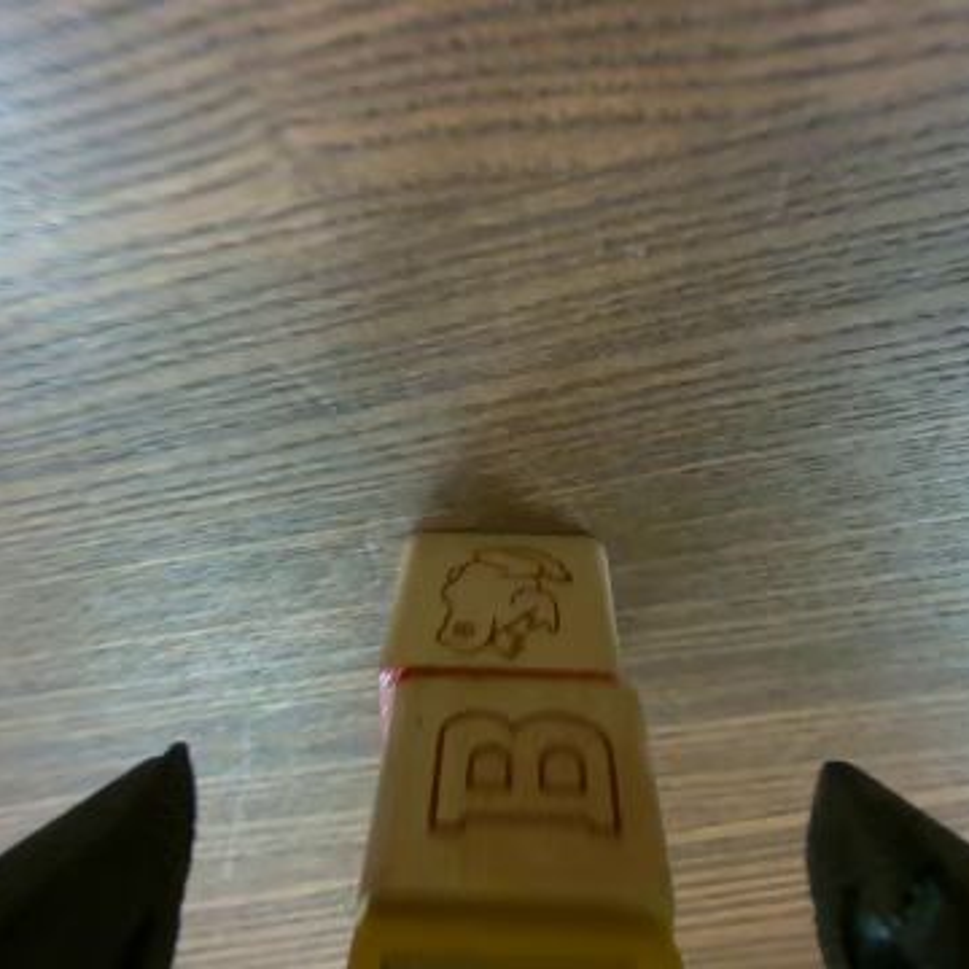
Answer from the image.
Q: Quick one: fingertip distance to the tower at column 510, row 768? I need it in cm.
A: 0.4 cm
